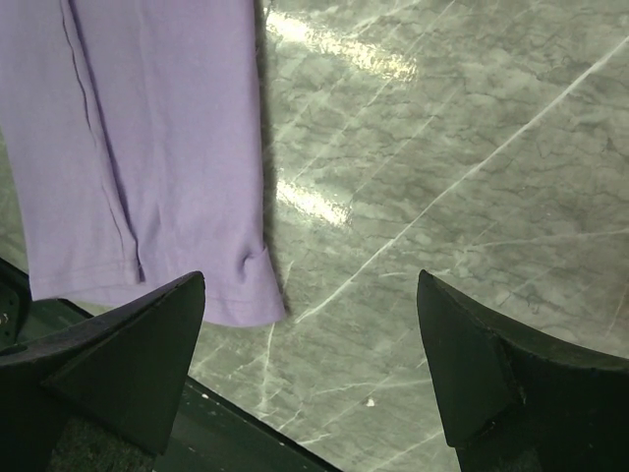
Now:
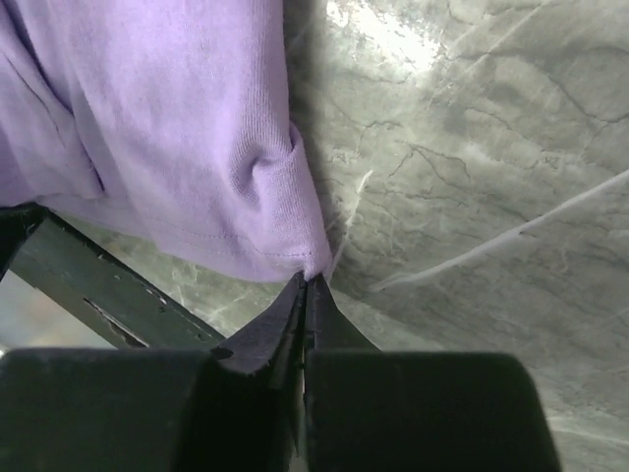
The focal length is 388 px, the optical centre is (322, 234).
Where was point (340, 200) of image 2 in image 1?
[280, 275]
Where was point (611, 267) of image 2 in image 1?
[383, 290]
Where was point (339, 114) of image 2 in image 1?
[280, 238]
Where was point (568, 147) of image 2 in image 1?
[358, 246]
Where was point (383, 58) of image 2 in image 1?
[296, 218]
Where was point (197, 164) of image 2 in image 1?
[211, 262]
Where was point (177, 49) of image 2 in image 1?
[213, 213]
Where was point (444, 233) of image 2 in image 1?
[324, 285]
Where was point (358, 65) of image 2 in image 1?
[287, 220]
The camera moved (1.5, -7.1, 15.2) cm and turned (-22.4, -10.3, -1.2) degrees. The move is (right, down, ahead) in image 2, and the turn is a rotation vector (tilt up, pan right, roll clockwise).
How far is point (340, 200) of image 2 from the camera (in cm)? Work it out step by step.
Match in image 1: (280, 275)
Lens distortion: small
Without the rotation = (280, 275) rotated by (22.4, 10.3, 1.2) degrees = (351, 120)
Shift in y = 120 − 200 = -80 px
Pixels from centre = 120 − 234 = -114 px
Depth = (focal length × move down − pixels from centre × move ahead) ÷ shift = (388 × (-7.1) − (-114) × 15.2) ÷ (-80) = (-2754.8 − (-1732.8)) ÷ (-80) = -1022 ÷ (-80) = 12.8 cm
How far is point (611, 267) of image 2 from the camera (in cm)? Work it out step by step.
Match in image 1: (383, 290)
Lens distortion: small
Without the rotation = (383, 290) rotated by (22.4, 10.3, 1.2) degrees = (461, 137)
Shift in x = 461 − 611 = -150 px
Pixels from centre = 461 − 322 = 139 px
Depth = (focal length × move right − pixels from centre × move ahead) ÷ shift = (388 × 1.5 − 139 × 15.2) ÷ (-150) = (582 − 2112.8) ÷ (-150) = -1530.8 ÷ (-150) = 10.2 cm
